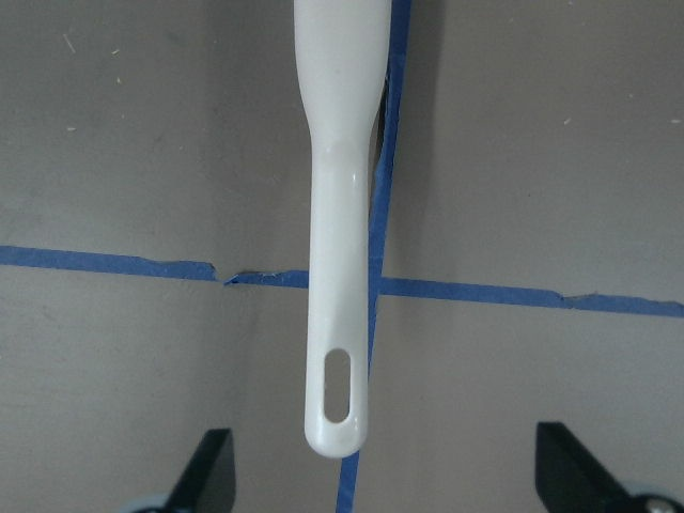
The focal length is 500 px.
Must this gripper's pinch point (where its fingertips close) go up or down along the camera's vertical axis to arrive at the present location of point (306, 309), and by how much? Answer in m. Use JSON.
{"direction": "up", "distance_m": 0.030}

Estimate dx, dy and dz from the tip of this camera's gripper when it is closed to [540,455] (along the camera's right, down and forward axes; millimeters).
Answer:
(44, -1, -18)

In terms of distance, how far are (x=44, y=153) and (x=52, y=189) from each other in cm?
1.8

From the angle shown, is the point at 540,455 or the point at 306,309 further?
the point at 306,309

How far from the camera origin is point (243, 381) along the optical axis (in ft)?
0.903

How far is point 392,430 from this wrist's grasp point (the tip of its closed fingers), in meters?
0.134

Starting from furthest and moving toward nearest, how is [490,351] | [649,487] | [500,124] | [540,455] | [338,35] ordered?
[649,487] > [490,351] > [500,124] > [338,35] > [540,455]

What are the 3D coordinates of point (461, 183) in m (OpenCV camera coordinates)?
(0.061, -0.039, 0.258)

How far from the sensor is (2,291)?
25.7cm

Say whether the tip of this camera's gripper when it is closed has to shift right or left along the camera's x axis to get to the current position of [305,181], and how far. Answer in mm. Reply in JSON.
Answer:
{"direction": "left", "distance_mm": 32}

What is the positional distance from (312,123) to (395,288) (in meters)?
0.107

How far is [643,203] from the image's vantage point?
266 millimetres

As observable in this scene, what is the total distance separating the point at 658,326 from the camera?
0.282 metres

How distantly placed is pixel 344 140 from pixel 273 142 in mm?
65

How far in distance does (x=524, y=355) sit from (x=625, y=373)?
63 mm

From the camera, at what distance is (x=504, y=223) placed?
0.866ft

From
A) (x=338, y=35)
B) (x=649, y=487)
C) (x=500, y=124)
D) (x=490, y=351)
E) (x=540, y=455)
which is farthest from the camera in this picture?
(x=649, y=487)

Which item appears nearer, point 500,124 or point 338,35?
point 338,35

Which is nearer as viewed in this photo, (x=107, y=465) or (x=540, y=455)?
(x=540, y=455)

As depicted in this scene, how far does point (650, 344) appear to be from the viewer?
0.284m

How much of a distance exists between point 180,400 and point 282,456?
0.067 meters

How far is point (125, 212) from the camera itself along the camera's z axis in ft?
0.827

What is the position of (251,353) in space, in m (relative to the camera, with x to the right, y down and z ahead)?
(-0.050, 0.052, 0.272)

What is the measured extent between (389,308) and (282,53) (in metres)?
0.141

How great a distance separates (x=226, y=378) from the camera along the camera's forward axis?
275 mm

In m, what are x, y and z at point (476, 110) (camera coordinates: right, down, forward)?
(0.067, -0.075, 0.250)

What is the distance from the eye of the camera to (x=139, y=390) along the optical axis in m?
0.273
